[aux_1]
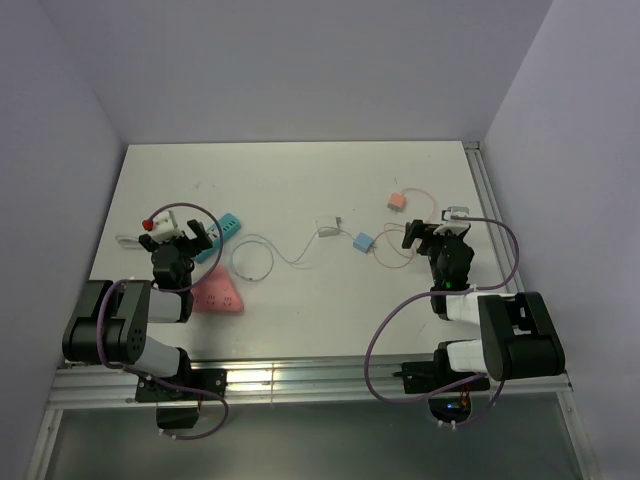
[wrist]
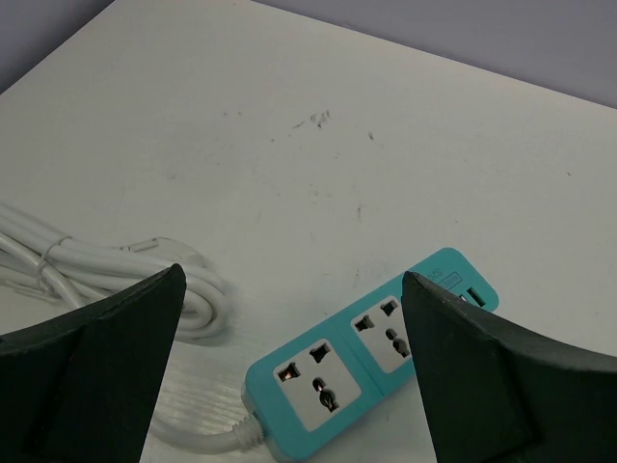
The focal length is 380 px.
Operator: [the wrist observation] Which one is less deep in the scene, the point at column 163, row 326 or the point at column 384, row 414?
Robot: the point at column 163, row 326
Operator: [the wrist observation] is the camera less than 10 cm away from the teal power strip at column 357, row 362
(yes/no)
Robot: no
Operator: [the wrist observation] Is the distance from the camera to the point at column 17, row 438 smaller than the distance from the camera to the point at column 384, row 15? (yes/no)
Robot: yes
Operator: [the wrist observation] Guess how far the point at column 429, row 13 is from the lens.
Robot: roughly 40.0 cm
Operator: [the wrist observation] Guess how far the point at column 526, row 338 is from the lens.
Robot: roughly 8.4 cm
